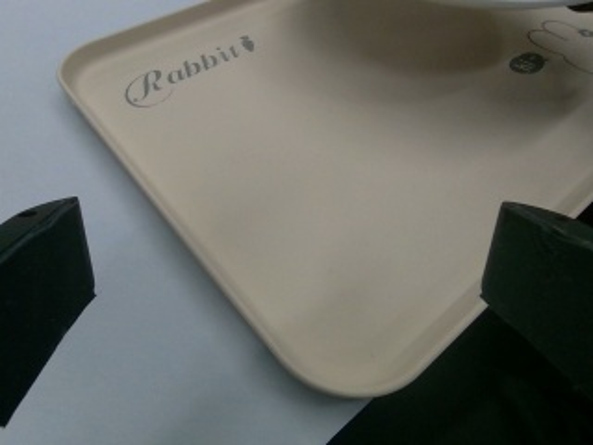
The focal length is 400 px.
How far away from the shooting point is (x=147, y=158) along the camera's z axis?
0.21 metres

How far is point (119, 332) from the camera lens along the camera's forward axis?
15.2cm

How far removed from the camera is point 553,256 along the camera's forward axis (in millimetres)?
80

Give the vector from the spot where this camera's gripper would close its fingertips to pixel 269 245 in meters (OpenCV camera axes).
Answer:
(-0.012, 0.004, 0.070)

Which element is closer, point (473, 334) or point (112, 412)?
point (112, 412)

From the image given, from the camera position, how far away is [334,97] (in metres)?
0.25

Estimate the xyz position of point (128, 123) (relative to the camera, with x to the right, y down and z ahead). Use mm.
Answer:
(-97, -57, 223)

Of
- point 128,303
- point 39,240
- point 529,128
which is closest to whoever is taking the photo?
point 39,240

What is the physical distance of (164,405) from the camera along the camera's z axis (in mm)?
139

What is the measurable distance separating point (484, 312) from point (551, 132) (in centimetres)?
13.6

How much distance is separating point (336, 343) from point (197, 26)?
0.809 feet

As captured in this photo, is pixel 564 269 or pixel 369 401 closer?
pixel 564 269

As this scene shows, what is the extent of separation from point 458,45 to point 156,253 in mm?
257

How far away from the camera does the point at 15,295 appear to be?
0.06 metres

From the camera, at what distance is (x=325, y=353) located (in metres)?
0.15

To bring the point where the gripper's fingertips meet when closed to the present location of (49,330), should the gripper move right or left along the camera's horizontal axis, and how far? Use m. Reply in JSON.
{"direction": "left", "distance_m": 0.046}

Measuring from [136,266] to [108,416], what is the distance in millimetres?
61

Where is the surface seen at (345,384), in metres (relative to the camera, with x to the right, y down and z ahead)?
(0.018, 0.059, 0.149)

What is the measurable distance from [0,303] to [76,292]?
0.02 meters

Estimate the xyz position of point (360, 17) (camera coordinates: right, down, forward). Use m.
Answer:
(0.048, -0.156, 0.309)

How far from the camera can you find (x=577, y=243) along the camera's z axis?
0.249 feet

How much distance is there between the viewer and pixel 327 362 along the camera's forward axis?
0.15 metres

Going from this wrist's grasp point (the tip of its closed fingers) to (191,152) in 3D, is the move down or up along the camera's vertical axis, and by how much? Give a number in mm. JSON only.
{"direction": "up", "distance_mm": 44}

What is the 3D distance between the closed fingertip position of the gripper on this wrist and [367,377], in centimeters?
6.9

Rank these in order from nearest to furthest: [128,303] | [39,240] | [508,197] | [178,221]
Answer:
[39,240] → [128,303] → [178,221] → [508,197]

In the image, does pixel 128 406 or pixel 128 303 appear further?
pixel 128 303
